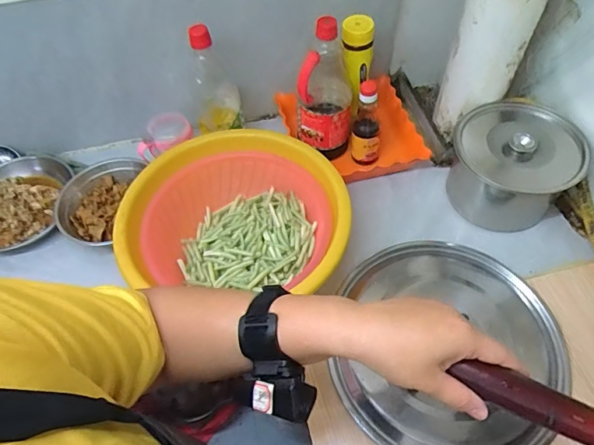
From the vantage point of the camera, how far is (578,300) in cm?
67.4

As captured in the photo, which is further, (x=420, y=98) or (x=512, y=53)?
(x=420, y=98)

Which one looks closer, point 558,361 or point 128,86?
point 558,361

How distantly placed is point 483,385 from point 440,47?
30.59 inches

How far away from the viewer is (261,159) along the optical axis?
2.475ft

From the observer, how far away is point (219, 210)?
0.78 meters

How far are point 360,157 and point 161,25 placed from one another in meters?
0.43

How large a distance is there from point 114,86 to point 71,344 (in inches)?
28.74

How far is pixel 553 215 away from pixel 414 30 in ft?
1.49

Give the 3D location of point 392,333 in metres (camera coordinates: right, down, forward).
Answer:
(0.073, 0.084, 0.330)

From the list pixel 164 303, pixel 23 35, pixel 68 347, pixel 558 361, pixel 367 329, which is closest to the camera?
pixel 68 347

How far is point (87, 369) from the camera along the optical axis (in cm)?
27.8

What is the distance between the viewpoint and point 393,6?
842 millimetres

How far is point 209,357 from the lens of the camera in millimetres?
379

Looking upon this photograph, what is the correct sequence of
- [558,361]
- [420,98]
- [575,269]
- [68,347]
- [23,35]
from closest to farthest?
[68,347]
[558,361]
[575,269]
[23,35]
[420,98]

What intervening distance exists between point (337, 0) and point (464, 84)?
28.7 cm

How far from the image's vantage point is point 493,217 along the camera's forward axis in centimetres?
75.9

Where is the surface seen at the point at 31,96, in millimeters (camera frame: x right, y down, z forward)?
(-528, -252, 866)

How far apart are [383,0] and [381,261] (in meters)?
0.50

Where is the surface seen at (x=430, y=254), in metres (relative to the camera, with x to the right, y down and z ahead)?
(0.221, 0.052, 0.723)

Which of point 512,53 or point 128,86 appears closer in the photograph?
point 512,53

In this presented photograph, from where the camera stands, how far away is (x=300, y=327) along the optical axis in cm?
34.7

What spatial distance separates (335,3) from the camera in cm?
82.1
